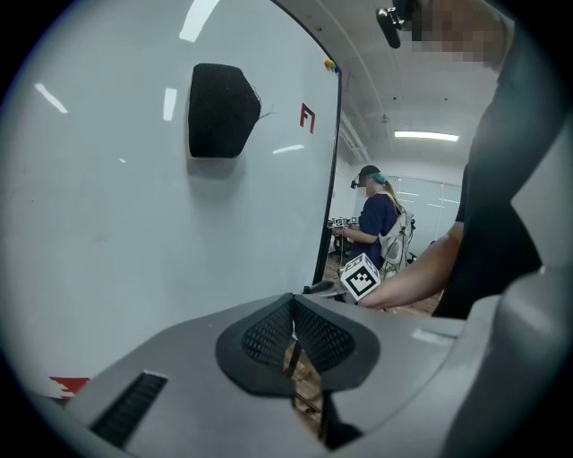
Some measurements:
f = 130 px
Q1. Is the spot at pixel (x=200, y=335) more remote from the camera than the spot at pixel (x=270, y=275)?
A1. no

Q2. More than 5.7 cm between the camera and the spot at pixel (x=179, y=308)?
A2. yes

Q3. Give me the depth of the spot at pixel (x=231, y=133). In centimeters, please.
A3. 12.3 cm

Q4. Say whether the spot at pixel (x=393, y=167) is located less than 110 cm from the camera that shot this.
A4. no

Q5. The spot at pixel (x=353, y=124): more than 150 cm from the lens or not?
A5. yes

